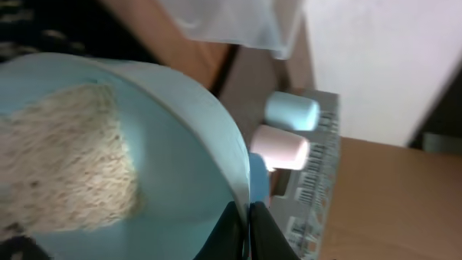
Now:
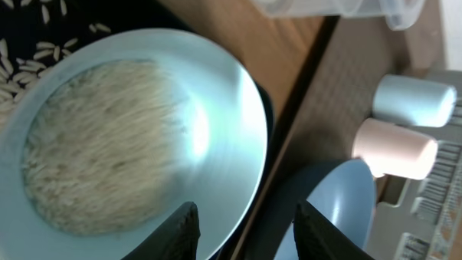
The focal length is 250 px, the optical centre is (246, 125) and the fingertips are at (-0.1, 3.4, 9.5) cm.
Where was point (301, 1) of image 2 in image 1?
[214, 31]
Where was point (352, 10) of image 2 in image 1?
[249, 42]
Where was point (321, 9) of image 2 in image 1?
[228, 39]
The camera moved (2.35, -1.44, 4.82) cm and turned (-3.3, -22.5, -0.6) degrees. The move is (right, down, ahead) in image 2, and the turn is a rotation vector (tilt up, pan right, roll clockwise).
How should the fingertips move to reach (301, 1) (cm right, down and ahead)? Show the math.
Same point in image 1: (214, 31)
Lens distortion: small, but the shift is too small to rely on once the turn is undone
Estimated depth ≈ 15.8 cm
Right of the camera = (x − centre x) × depth / focal length = (301 − 246) × 15.8 / 250 = 3.5 cm
Down from the camera = (y − centre y) × depth / focal length = (1 − 125) × 15.8 / 250 = -7.8 cm
From the fingertips = (right, down, depth) − fingertips = (3.5, -7.8, 15.8) − (-0.1, 3.4, 9.5) = (3.6, -11.2, 6.3) cm
Between the fingers? no
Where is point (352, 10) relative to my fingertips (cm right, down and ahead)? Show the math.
Same point in image 1: (249, 42)
Lens distortion: small
With the camera's turn undone = (249, 42) rotated by (3.3, 22.5, 0.6) degrees = (356, 18)
Parallax in y = 18 − 10 = 8 px, too small to triangulate
Estimated depth ≈ 14.1 cm
Right of the camera = (x − centre x) × depth / focal length = (352 − 246) × 14.1 / 250 = 6.0 cm
Down from the camera = (y − centre y) × depth / focal length = (10 − 125) × 14.1 / 250 = -6.5 cm
From the fingertips = (right, down, depth) − fingertips = (6.0, -6.5, 14.1) − (-0.1, 3.4, 9.5) = (6.1, -9.9, 4.6) cm
Between the fingers? no
